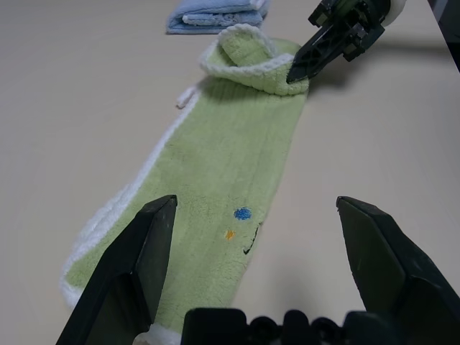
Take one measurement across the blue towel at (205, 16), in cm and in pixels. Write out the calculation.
Real span ≈ 16.4 cm
Edges: (169, 16), (264, 16)
Apparent span = 264 - 169 = 95 px
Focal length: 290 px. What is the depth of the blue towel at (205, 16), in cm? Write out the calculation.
Distance from the camera = focal length * real span / apparent span = 290 * 16.4 / 95 = 50.1 cm
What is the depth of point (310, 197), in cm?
23.6
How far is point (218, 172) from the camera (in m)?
0.244
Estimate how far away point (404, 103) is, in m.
0.311
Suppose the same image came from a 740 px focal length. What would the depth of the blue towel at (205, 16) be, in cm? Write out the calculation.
Distance from the camera = focal length * real span / apparent span = 740 * 16.4 / 95 = 127.7 cm
